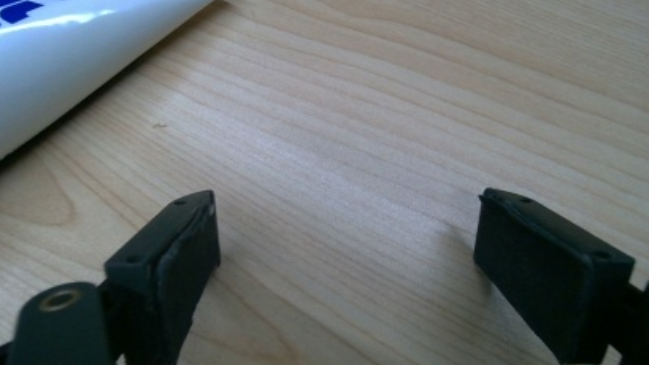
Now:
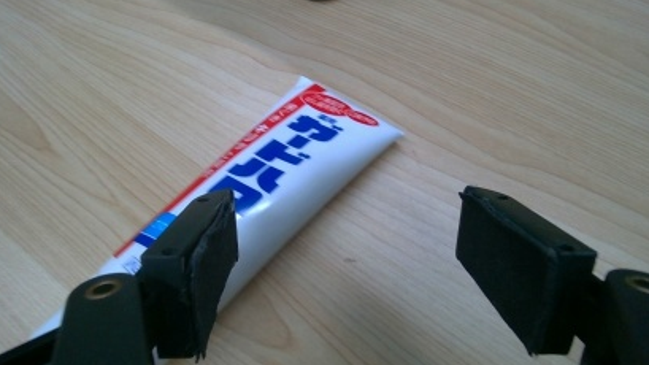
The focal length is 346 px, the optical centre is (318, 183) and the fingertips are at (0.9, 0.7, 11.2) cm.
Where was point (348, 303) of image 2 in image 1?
[151, 172]
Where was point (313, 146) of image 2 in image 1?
out of view
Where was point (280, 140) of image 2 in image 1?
out of view
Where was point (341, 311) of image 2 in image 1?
[142, 181]
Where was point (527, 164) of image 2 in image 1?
[384, 17]
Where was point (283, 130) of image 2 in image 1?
out of view
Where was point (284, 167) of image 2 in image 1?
[45, 1]
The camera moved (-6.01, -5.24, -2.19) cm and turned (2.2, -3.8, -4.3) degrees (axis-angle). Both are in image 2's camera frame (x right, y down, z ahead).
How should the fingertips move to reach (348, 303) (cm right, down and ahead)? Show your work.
Match in image 1: (151, 172)
Lens distortion: small
Without the rotation = (151, 172) rotated by (-2.2, 3.8, 4.3) degrees = (179, 174)
Shift in x = 179 - 348 = -169 px
Pixels from centre = 179 - 318 = -139 px
Depth = (focal length × move right - pixels from centre × move ahead) / shift = (346 × (-6.01) - (-139) × (-2.19)) / (-169) = (-2079.46 - 304.41) / (-169) = -2383.87 / (-169) = 14.1 cm
Right of the camera = (x - centre x) × depth / focal length = (348 - 318) × 14.1 / 346 = 1.2 cm
Down from the camera = (y - centre y) × depth / focal length = (303 - 183) × 14.1 / 346 = 4.9 cm
From the fingertips = (right, down, depth) - fingertips = (1.2, 4.9, 14.1) - (0.9, 0.7, 11.2) = (0.3, 4.2, 2.9) cm
Between the fingers? no
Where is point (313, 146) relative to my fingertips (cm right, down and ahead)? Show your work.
Match in image 1: out of view, so can't triangulate
Estimated depth ≈ 14.6 cm
Right of the camera = (x - centre x) × depth / focal length = (313 - 318) × 14.6 / 346 = -0.2 cm
Down from the camera = (y - centre y) × depth / focal length = (146 - 183) × 14.6 / 346 = -1.6 cm
From the fingertips = (right, down, depth) - fingertips = (-0.2, -1.6, 14.6) - (0.9, 0.7, 11.2) = (-1.1, -2.3, 3.4) cm
Between the fingers? no
